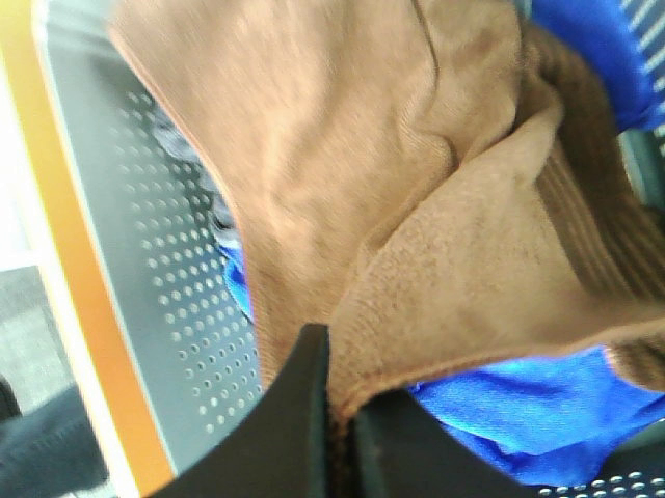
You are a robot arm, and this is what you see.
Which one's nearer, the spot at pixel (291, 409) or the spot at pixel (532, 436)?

spot at pixel (291, 409)

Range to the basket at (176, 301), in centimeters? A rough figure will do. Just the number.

28

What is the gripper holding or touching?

A brown cloth

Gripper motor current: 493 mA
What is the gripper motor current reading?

The gripper motor current is 493 mA.

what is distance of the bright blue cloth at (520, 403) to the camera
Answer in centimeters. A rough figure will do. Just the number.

27

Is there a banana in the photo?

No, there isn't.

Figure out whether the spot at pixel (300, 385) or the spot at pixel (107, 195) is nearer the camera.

spot at pixel (300, 385)

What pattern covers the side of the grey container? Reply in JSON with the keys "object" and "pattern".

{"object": "grey container", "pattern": "rows of small holes"}

